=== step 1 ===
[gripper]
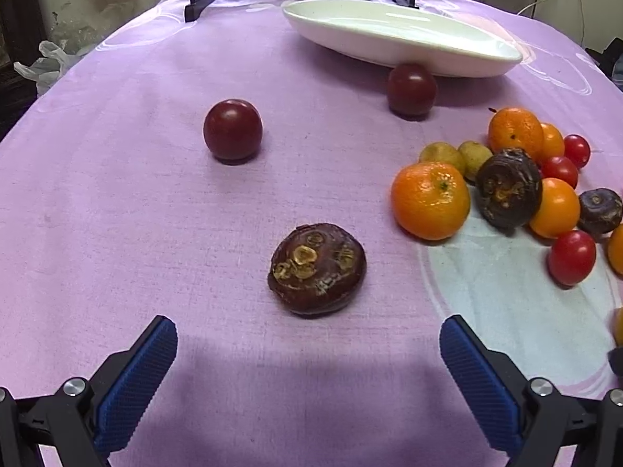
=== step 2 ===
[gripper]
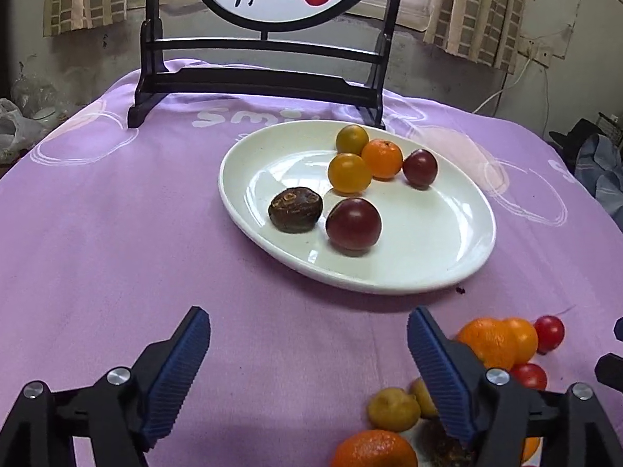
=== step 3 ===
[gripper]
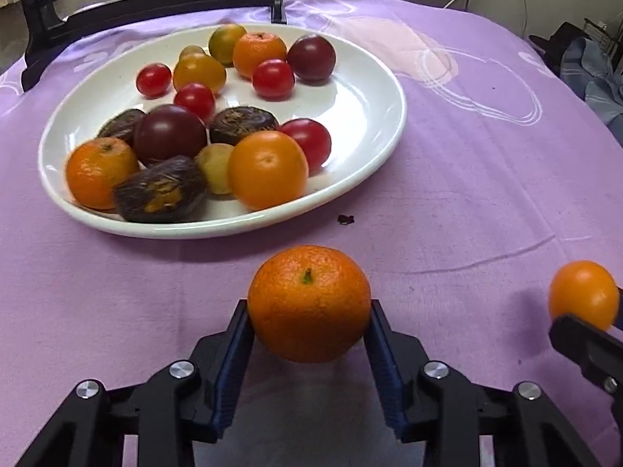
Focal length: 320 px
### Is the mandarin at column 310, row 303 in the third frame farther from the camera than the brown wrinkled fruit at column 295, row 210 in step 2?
No.

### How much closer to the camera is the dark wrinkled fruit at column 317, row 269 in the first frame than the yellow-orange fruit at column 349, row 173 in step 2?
6.1 inches.

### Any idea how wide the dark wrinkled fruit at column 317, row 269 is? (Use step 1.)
Roughly 1.6 inches.

